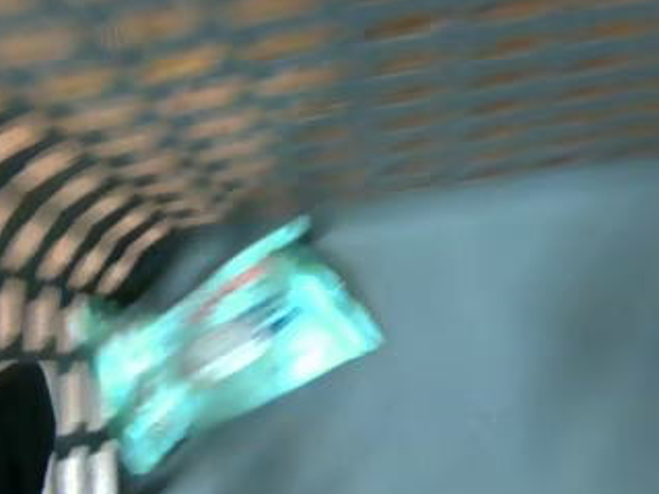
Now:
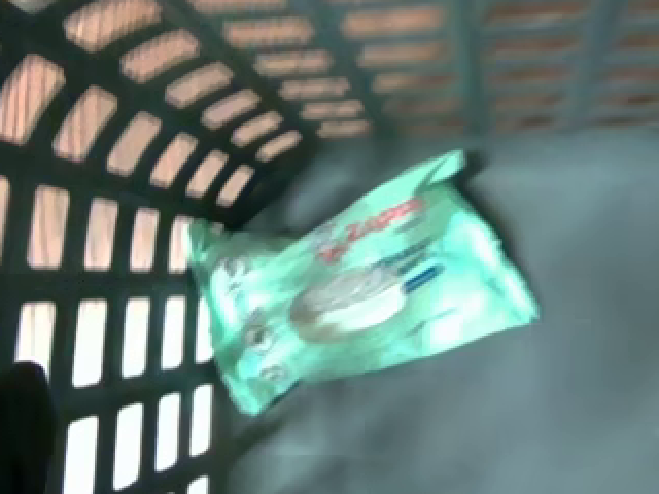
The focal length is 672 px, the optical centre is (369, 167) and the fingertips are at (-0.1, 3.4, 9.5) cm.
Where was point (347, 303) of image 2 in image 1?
[215, 357]
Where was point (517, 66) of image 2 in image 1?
[340, 148]
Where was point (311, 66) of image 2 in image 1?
[169, 164]
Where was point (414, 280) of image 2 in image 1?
[268, 330]
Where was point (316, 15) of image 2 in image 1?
[164, 125]
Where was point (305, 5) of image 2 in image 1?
[155, 118]
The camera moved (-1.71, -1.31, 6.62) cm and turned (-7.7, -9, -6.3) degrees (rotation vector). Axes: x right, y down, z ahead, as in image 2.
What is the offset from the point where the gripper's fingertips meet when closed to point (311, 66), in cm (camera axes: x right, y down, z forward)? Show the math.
In image 1: (169, 164)
Lens distortion: small
Without the rotation = (169, 164) rotated by (7.7, 9, 6.3) degrees = (284, 59)
Disparity in x = 284 - 311 = -27 px
Pixels from centre = 284 - 369 = -85 px
Depth = (focal length * move right - pixels from centre * move ahead) / disparity = (672 * (-1.71) - (-85) * 6.62) / (-27) = (-1149.12 - (-562.7)) / (-27) = -586.42 / (-27) = 21.7 cm
Right of the camera = (x - centre x) * depth / focal length = (311 - 369) * 21.7 / 672 = -1.9 cm
Down from the camera = (y - centre y) * depth / focal length = (66 - 167) * 21.7 / 672 = -3.3 cm
Offset = (right, down, depth) - fingertips = (-1.9, -3.3, 21.7) - (-0.1, 3.4, 9.5) = (-1.8, -6.7, 12.2) cm
Between the fingers? no
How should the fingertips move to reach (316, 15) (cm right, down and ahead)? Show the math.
In image 1: (164, 125)
Lens distortion: small
Without the rotation = (164, 125) rotated by (7.7, 9, 6.3) degrees = (283, 20)
Disparity in x = 283 - 316 = -33 px
Pixels from centre = 283 - 369 = -86 px
Depth = (focal length * move right - pixels from centre * move ahead) / disparity = (672 * (-1.71) - (-86) * 6.62) / (-33) = (-1149.12 - (-569.32)) / (-33) = -579.8 / (-33) = 17.6 cm
Right of the camera = (x - centre x) * depth / focal length = (316 - 369) * 17.6 / 672 = -1.4 cm
Down from the camera = (y - centre y) * depth / focal length = (15 - 167) * 17.6 / 672 = -4.0 cm
Offset = (right, down, depth) - fingertips = (-1.4, -4.0, 17.6) - (-0.1, 3.4, 9.5) = (-1.3, -7.4, 8.1) cm
Between the fingers? no
